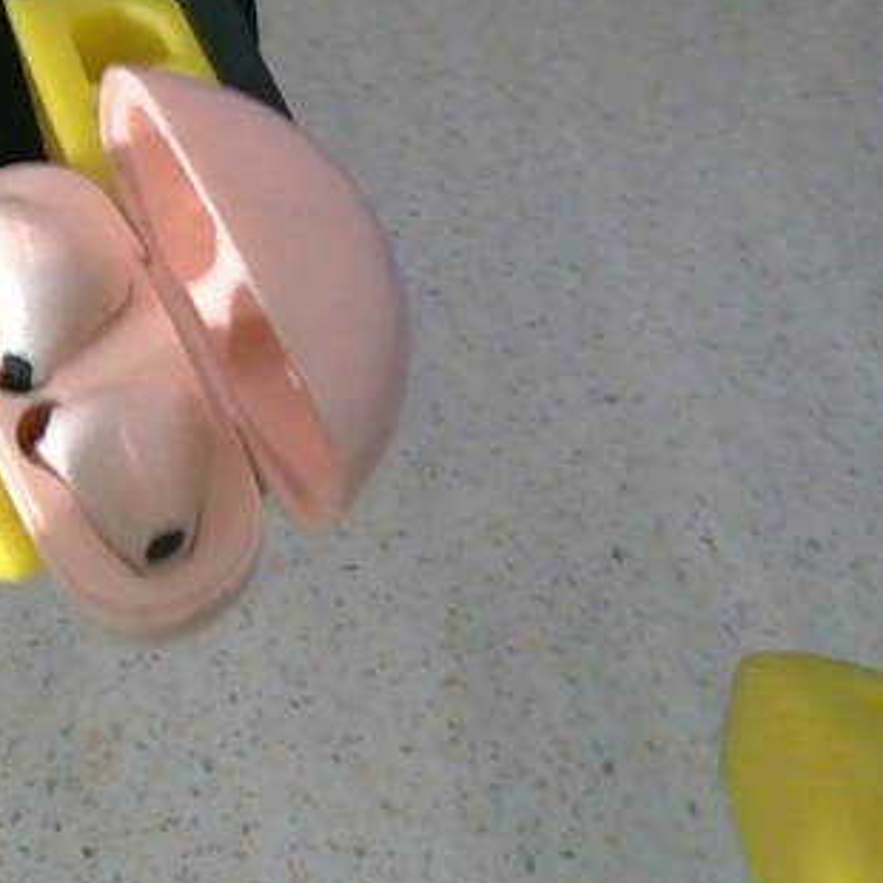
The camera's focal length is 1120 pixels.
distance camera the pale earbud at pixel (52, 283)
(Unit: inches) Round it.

4 in

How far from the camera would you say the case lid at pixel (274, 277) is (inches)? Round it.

4 in

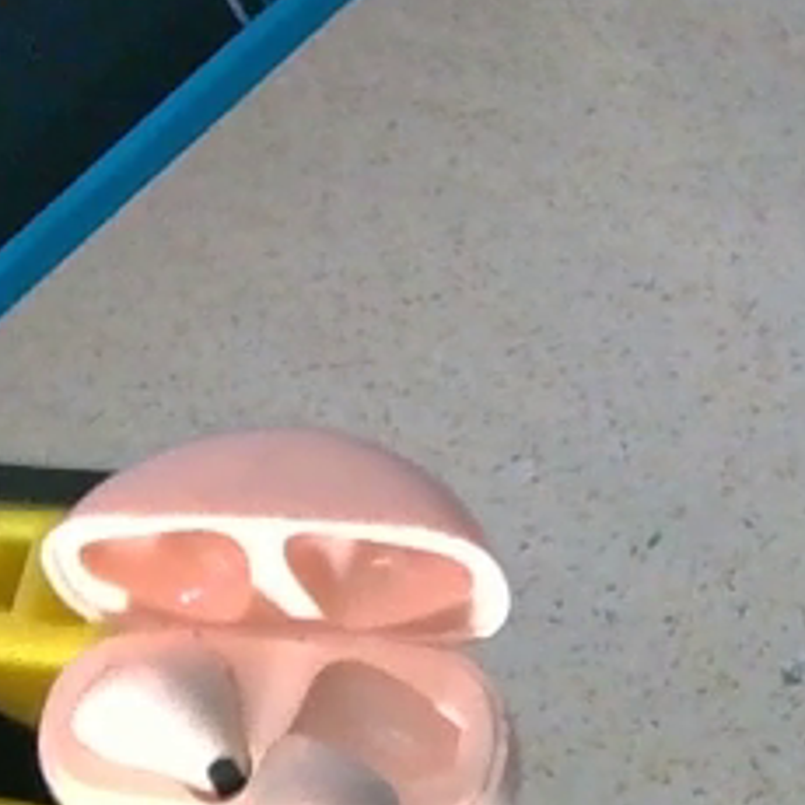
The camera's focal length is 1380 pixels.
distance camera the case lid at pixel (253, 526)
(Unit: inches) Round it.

5 in

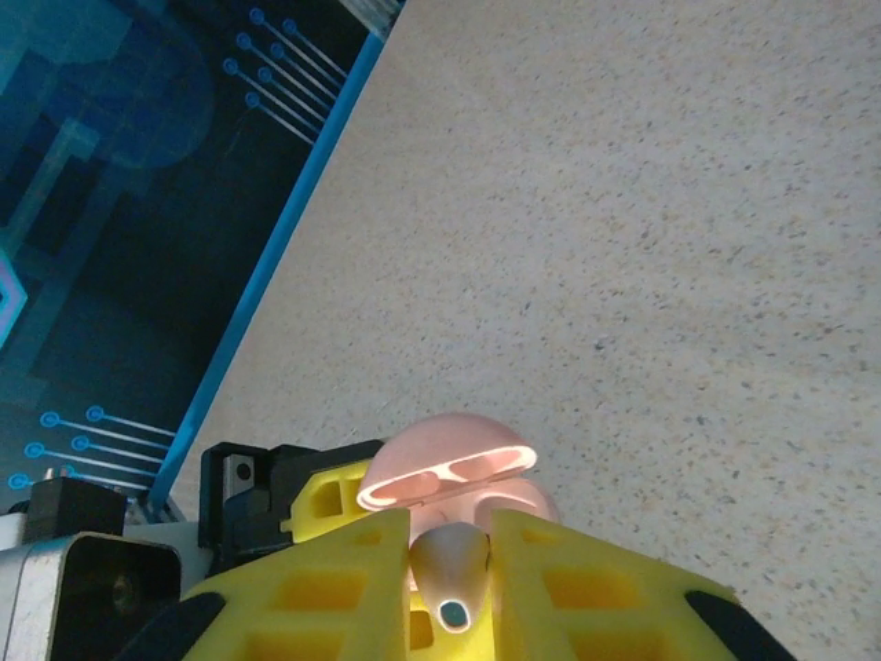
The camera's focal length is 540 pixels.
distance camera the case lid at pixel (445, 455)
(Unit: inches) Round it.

5 in

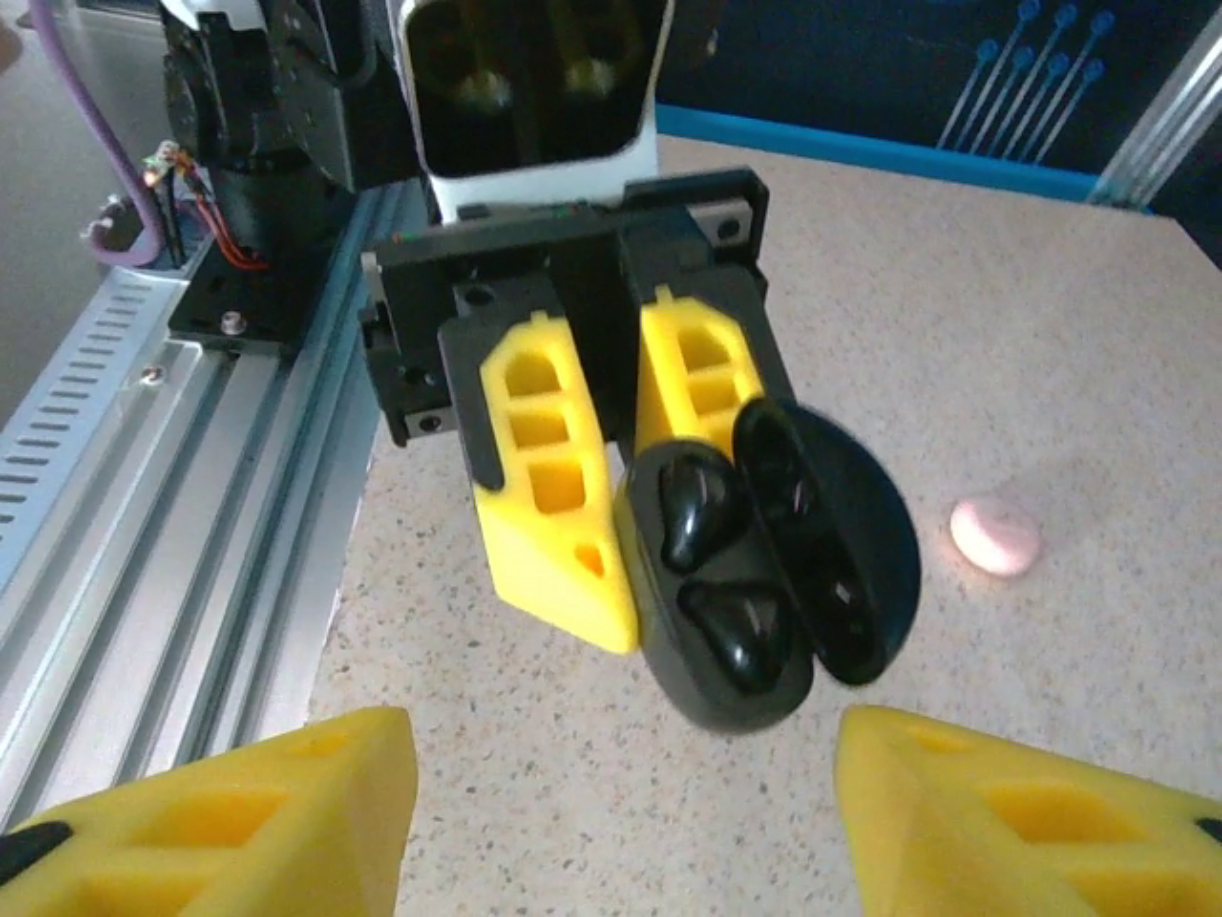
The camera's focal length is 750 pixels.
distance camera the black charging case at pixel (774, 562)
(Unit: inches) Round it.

5 in

